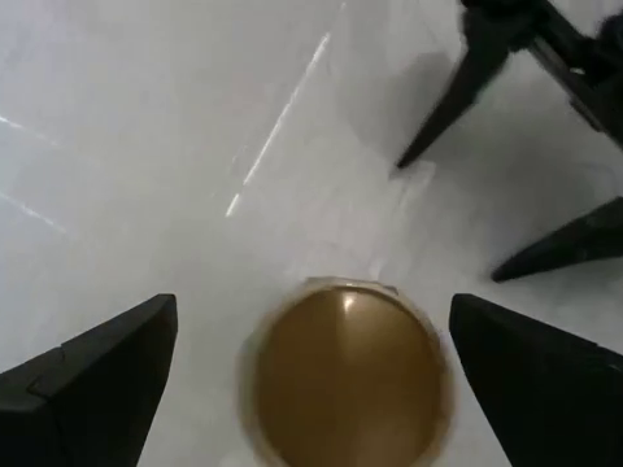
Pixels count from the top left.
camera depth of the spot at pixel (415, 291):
22.2 cm
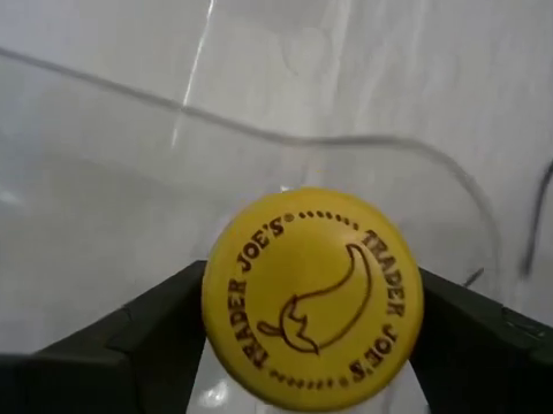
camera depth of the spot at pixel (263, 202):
8.5 cm
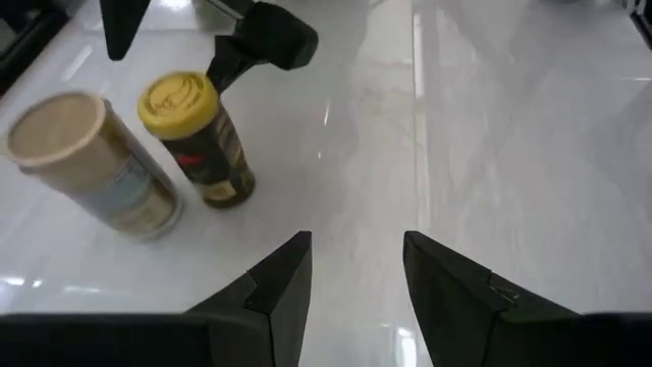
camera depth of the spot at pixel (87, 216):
28.5 cm
